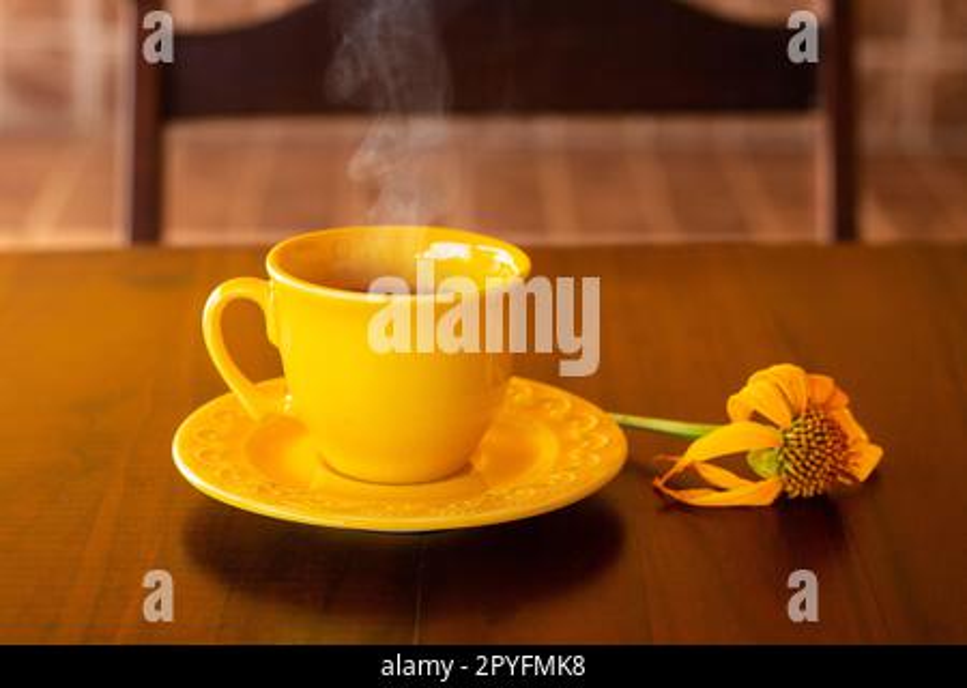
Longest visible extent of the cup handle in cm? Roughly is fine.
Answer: 5 cm.
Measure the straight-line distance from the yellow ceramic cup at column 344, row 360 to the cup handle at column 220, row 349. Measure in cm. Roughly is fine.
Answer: 6 cm.
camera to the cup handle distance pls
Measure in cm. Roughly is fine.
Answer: 90 cm.
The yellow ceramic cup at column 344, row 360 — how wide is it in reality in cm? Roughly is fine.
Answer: 8 cm.
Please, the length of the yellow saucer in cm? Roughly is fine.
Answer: 15 cm.
